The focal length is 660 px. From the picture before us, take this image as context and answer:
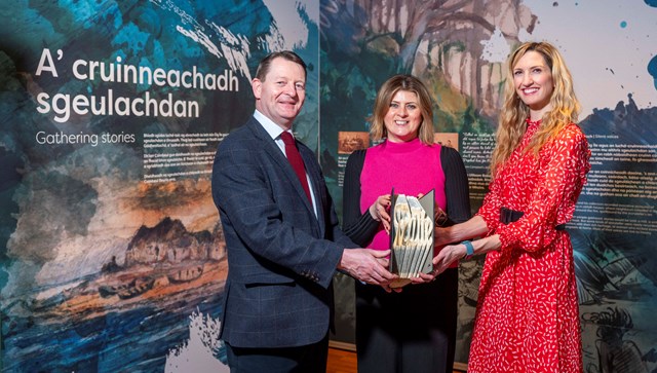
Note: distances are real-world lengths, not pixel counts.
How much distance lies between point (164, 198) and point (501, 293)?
6.81 ft

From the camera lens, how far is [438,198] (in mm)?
2971

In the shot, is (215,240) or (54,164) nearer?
(54,164)

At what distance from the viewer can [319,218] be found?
2.44 m

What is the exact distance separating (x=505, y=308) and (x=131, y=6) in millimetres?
2525

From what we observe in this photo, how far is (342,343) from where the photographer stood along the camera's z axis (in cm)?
537

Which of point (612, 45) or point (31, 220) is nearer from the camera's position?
point (31, 220)

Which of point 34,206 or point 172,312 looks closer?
point 34,206

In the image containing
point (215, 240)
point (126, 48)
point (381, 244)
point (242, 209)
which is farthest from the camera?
point (215, 240)

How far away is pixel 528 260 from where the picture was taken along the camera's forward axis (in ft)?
9.02

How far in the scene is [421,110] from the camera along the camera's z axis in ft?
10.0

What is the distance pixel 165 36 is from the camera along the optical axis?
3867 mm

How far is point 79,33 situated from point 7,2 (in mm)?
391

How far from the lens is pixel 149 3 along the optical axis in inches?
148

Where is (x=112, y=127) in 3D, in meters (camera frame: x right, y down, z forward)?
(-1.17, -0.32, 3.55)

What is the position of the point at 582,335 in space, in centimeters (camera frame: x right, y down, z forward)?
(167, 98, 432)

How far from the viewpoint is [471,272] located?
476cm

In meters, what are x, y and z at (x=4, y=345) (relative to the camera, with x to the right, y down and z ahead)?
(-1.51, 0.74, 3.06)

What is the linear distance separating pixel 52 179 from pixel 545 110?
7.67 feet

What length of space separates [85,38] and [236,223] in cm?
170

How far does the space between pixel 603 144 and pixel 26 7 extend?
3.43 metres

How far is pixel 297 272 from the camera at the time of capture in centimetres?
228

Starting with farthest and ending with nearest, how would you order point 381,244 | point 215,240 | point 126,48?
1. point 215,240
2. point 126,48
3. point 381,244
